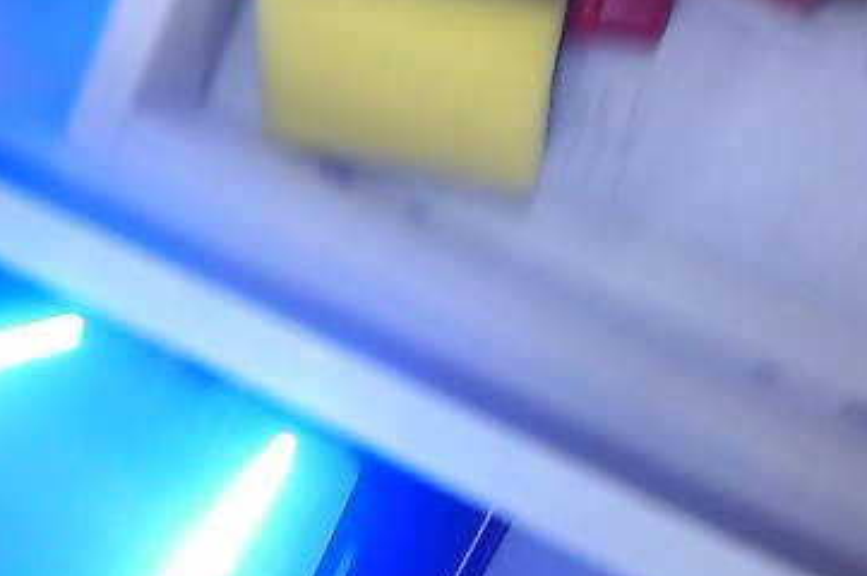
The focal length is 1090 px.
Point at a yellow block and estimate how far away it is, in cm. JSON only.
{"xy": [395, 63], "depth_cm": 36.0}
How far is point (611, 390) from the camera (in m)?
0.333
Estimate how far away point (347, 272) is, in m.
0.346
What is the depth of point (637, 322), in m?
0.383
